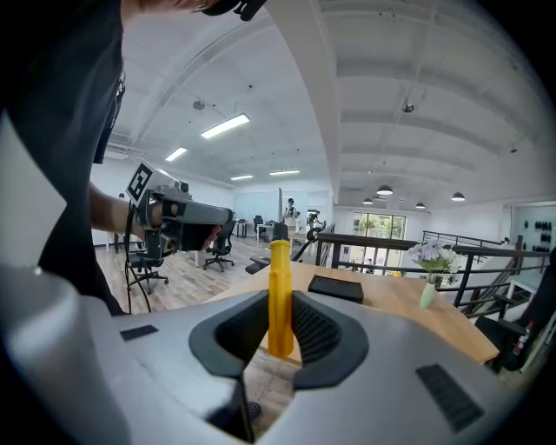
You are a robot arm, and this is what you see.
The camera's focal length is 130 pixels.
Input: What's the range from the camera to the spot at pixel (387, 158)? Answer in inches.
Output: I'd say 142.8 inches.
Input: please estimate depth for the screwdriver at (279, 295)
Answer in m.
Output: 0.099 metres.
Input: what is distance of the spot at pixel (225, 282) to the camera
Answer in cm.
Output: That's 203.5 centimetres.
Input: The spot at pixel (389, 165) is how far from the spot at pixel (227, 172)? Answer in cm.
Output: Estimated: 742.9 centimetres.
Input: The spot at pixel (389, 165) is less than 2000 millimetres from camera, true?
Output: no
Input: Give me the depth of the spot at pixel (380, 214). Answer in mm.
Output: I'd estimate 5661 millimetres.
